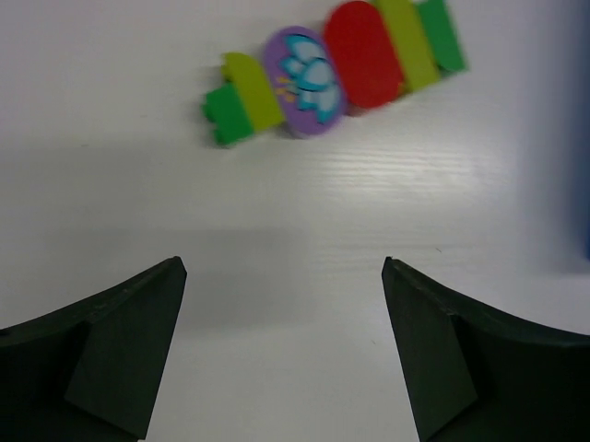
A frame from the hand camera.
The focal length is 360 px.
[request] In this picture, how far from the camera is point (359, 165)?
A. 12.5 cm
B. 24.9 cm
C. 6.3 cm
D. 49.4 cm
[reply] B.
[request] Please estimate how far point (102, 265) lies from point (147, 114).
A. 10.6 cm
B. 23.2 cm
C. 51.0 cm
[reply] A.
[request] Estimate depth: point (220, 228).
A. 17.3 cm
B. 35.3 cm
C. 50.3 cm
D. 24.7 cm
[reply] D.
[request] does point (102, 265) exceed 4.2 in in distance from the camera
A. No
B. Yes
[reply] B.
